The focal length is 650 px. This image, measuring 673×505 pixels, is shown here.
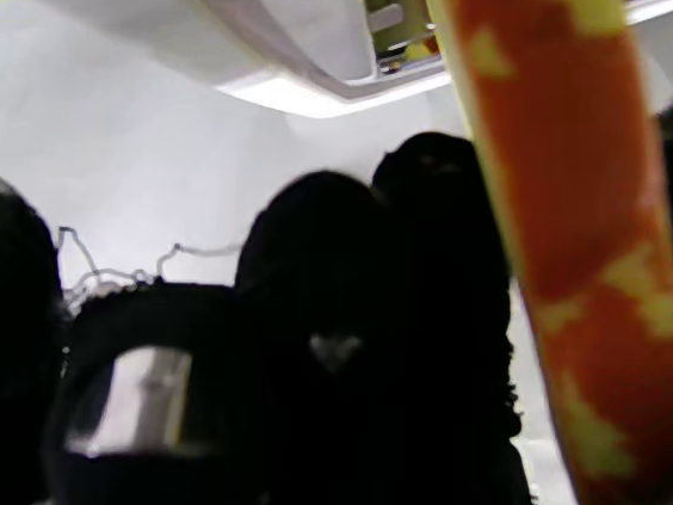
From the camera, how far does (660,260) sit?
60 mm

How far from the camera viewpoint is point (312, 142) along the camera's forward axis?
0.736m

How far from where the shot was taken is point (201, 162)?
27.16 inches

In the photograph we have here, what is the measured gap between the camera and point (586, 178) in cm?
5.8

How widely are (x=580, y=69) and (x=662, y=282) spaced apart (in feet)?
0.066

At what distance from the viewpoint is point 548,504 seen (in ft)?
2.134

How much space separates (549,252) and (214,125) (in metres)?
0.668

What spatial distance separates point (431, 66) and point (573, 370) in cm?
12.4

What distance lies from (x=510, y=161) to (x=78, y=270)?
2.088 feet

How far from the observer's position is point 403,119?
0.734m

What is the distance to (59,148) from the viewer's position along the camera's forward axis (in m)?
0.622

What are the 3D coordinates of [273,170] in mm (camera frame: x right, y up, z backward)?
(-72, 93, -731)

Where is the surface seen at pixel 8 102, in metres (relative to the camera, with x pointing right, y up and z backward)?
(-0.318, 0.146, -0.604)

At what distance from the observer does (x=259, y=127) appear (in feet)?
2.372

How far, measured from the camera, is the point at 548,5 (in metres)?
0.055

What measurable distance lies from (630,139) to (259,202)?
26.69 inches

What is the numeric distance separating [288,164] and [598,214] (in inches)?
27.02

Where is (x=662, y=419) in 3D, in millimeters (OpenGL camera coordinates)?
(30, -15, -64)
